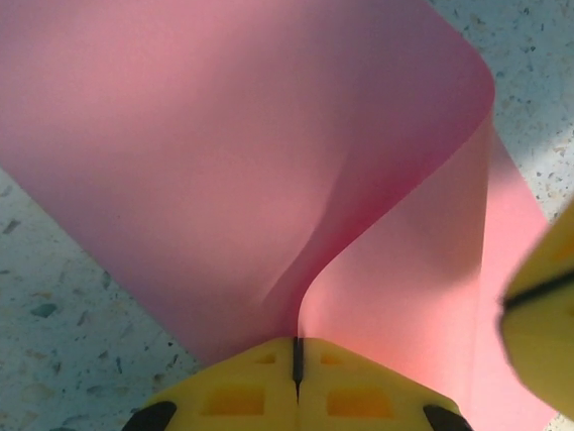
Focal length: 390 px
When pixel (195, 223) and pixel (444, 289) are compared by camera distance, the farther is pixel (444, 289).
Relative to the camera, the table at (52, 309) sits at a depth of 3.1 inches.
The direct distance between pixel (444, 289) and the table at (52, 309) works out to 3.7 inches.
Pixel (504, 36) is at a depth of 4.2 inches.
Seen from the camera, pixel (125, 223) lies at a depth of 3.2 inches.
Compared with pixel (7, 429), pixel (454, 6) is farther from the lens by 0.9 inches.
The range from the camera to pixel (397, 68) is 3.9 inches.
